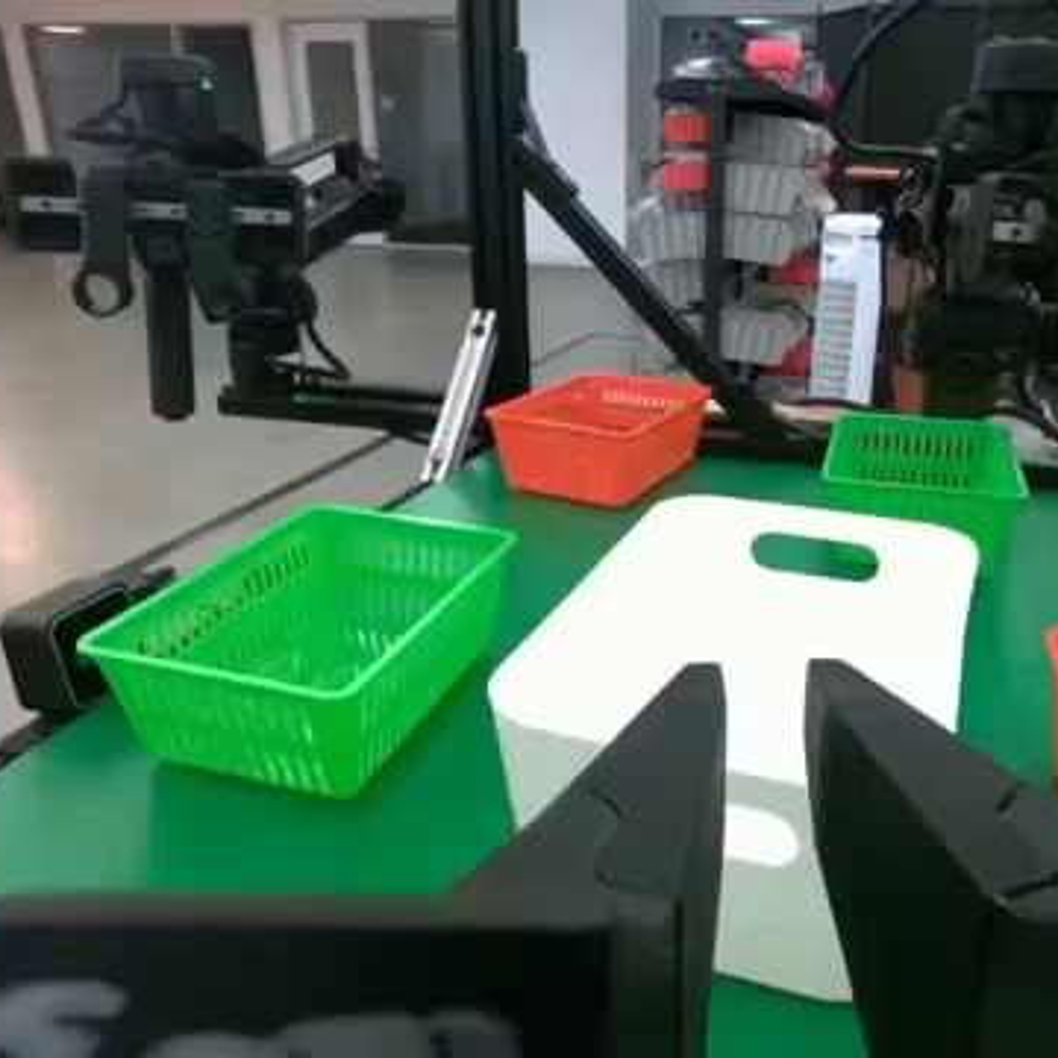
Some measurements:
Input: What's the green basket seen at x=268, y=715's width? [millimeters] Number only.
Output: 164
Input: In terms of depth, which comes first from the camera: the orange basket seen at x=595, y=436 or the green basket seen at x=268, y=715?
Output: green basket
